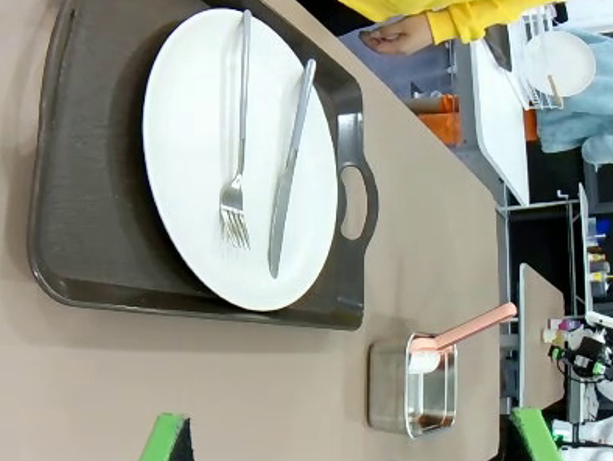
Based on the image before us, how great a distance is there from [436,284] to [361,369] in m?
0.284

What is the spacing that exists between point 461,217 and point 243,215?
0.656m

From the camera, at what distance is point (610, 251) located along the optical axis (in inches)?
172.29

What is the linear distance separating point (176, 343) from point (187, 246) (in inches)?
2.85

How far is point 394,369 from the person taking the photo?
62.3 cm

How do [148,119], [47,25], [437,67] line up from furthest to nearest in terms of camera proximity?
[437,67], [148,119], [47,25]

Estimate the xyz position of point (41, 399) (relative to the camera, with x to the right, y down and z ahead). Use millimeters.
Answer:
(-160, 98, 301)

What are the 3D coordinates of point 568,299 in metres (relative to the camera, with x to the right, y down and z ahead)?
(2.213, 0.566, 4.399)

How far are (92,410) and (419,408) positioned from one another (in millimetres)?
535

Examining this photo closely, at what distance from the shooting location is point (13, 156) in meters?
0.305

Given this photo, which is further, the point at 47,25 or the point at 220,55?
the point at 220,55

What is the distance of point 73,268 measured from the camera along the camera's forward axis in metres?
0.332

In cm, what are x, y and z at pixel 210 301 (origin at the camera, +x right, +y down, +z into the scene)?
(-7.4, 5.4, 43.1)

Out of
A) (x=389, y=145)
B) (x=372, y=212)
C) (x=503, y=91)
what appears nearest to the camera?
(x=372, y=212)

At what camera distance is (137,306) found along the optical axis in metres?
0.340

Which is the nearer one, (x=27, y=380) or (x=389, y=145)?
(x=27, y=380)

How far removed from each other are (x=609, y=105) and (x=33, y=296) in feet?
6.442

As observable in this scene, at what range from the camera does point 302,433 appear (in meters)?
0.526

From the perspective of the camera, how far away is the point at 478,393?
1025 mm

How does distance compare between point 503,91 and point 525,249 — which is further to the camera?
point 525,249

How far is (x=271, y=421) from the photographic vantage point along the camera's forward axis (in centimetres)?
48.6

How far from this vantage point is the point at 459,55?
52.06 inches

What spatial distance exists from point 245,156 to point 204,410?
0.678 feet
